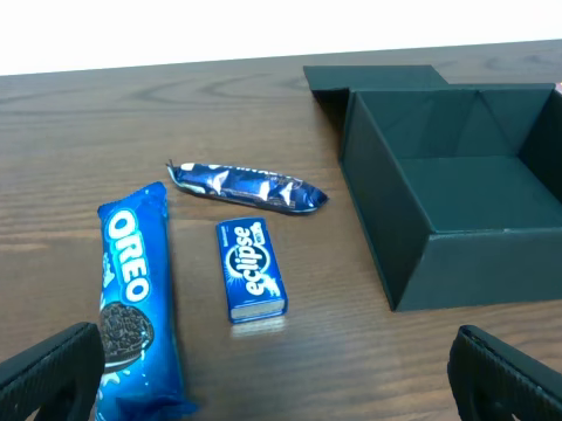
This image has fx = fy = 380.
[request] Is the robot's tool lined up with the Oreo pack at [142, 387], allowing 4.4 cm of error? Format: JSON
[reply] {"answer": false}
